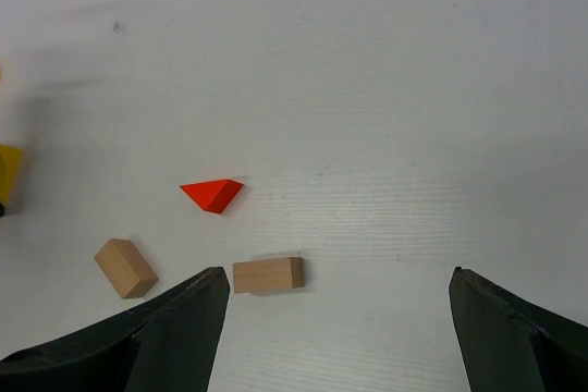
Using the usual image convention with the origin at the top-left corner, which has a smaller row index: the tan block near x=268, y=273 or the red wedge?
the red wedge
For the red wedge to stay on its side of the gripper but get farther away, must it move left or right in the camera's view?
left
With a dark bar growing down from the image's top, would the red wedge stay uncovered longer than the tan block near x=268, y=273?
no
